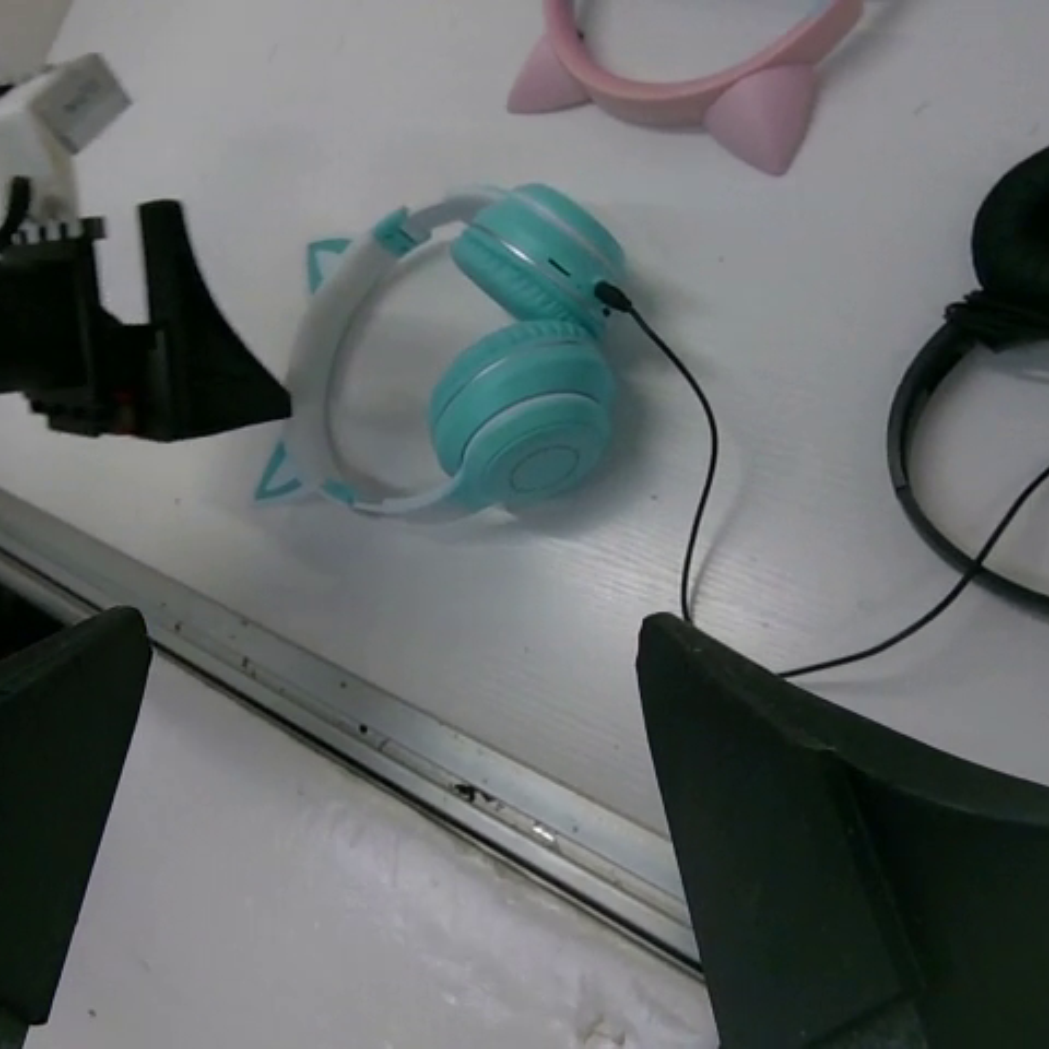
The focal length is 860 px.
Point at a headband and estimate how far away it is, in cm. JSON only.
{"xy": [755, 108], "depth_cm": 40.0}
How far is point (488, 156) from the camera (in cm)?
49.7
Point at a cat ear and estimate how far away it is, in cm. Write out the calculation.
Position in the image: (545, 88)
Edge pixels: (509, 110), (565, 68)
Size in the image = sqrt((565 - 509)^2 + (110 - 68)^2) = 70 px
Actual size ≈ 4.0 cm
Distance = focal length * actual size / size in the image = 860 * 4.0 / 70 = 49.1 cm
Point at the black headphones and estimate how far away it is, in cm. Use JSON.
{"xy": [1036, 241], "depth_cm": 30.8}
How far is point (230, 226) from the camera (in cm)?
59.4
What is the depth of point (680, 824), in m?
0.124
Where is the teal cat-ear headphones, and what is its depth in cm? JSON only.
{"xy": [521, 405], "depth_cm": 35.9}
